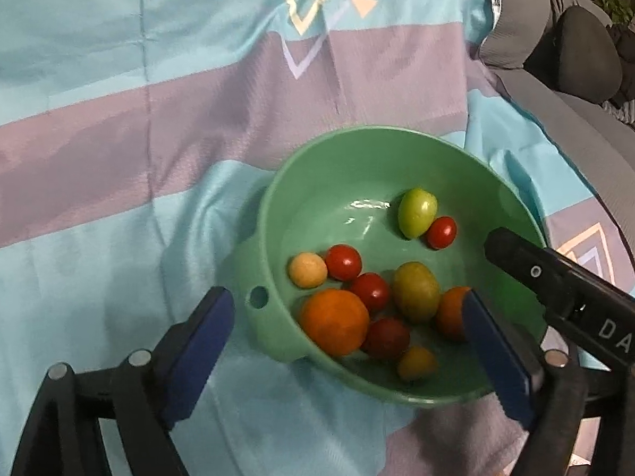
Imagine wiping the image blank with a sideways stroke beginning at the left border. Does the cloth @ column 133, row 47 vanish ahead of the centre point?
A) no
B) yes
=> B)
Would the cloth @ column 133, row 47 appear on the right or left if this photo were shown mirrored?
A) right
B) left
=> A)
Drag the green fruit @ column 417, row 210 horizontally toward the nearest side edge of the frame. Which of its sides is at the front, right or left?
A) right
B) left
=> A)
